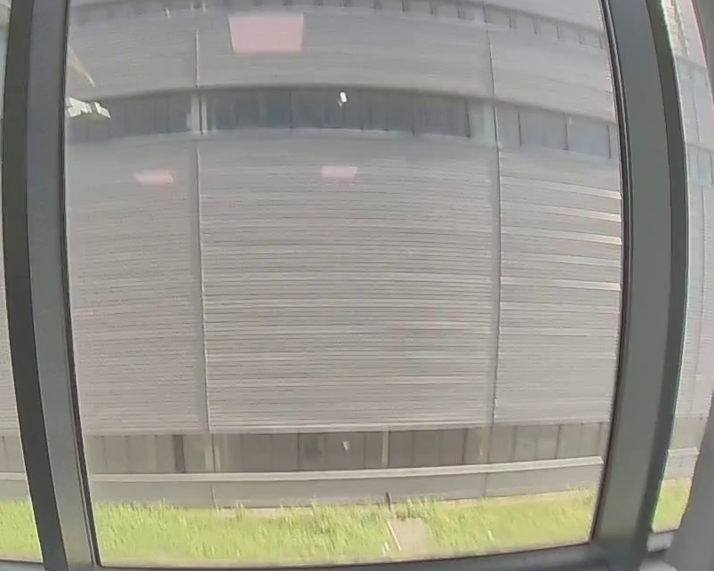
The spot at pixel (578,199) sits one thousand one hundred ninety-one millimetres from the camera.
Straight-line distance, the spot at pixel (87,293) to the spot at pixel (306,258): five hundred ten millimetres.
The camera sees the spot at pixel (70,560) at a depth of eight hundred twelve millimetres.
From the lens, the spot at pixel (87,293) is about nine hundred fifty-eight millimetres away.
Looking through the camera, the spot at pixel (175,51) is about nine hundred ninety-four millimetres away.
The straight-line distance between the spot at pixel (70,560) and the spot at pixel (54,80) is one thousand one hundred thirty-four millimetres.
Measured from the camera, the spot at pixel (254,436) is one thousand thirty-four millimetres away.
